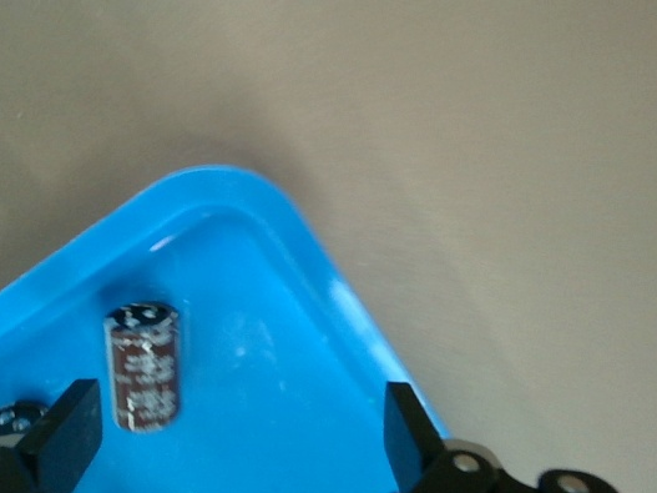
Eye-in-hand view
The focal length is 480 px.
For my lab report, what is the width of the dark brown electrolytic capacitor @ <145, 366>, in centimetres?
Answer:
Just about 2.7 centimetres.
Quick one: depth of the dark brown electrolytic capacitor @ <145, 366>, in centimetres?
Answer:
It's 19.3 centimetres away.
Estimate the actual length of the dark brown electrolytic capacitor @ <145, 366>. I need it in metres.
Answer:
Around 0.053 metres, longest side.
